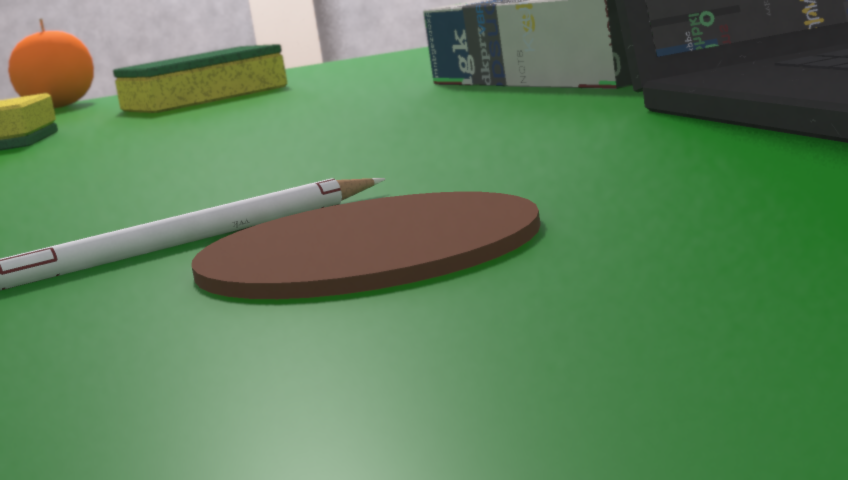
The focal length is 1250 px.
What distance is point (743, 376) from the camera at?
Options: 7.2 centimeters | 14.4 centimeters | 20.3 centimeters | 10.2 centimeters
20.3 centimeters
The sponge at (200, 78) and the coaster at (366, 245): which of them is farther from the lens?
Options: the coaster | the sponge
the sponge
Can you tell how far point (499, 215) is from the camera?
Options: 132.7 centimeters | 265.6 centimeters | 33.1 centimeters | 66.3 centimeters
33.1 centimeters
